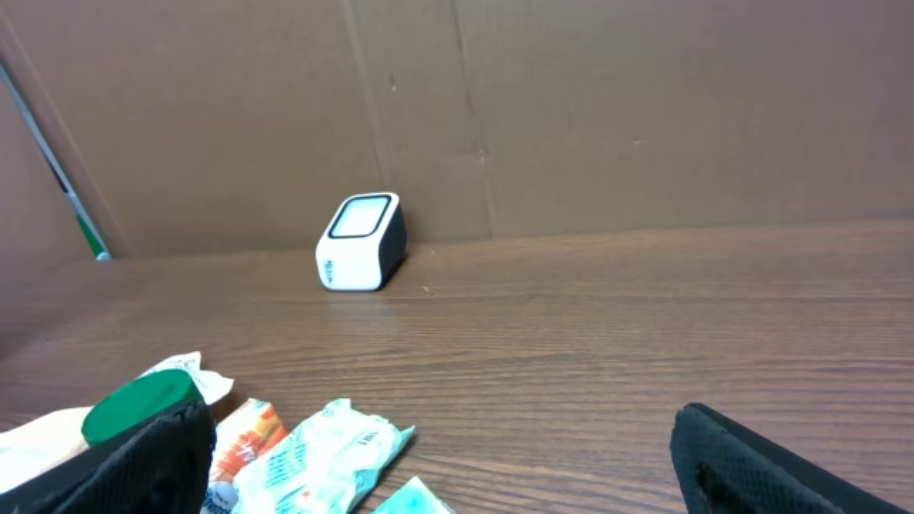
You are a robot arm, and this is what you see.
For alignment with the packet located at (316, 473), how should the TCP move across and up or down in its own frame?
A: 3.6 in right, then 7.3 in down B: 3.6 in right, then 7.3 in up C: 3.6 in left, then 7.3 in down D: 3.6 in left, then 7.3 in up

C

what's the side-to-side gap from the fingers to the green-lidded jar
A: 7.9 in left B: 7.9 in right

A

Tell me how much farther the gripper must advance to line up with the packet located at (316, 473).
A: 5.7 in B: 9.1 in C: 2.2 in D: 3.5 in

A

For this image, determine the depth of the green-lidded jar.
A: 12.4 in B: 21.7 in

A

